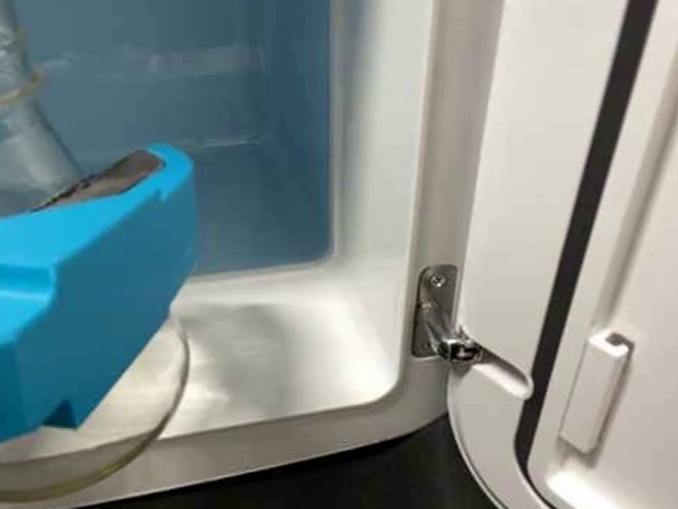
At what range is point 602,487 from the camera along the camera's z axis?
0.172m

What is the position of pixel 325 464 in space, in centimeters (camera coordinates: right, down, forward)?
(-0.5, 7.3, 22.2)

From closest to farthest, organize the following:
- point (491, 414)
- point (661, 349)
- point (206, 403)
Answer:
point (661, 349) → point (491, 414) → point (206, 403)

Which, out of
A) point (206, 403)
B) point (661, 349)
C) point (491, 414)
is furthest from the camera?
point (206, 403)

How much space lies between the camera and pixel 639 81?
0.124 m

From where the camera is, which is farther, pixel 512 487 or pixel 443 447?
pixel 443 447

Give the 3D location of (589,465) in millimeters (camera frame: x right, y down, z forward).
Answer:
(66, 56, 173)

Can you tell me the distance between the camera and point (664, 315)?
142 mm

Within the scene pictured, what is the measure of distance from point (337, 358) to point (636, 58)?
0.140m

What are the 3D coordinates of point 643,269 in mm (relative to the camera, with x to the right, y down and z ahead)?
(65, 3, 142)

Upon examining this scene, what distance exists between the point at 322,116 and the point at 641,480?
0.531ft

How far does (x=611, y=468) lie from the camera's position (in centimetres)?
16.8

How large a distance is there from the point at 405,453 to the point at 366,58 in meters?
0.133

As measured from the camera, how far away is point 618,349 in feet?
0.491

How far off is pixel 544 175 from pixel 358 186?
0.086 metres

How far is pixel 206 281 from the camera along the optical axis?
0.268 meters

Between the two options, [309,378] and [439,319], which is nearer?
[439,319]

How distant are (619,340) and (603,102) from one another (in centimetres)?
5.6

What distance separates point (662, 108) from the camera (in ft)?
0.406

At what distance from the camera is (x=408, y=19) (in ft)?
0.534

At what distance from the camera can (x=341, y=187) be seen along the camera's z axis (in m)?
0.246

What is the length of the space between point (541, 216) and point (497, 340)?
0.041 m

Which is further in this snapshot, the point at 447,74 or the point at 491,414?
the point at 491,414
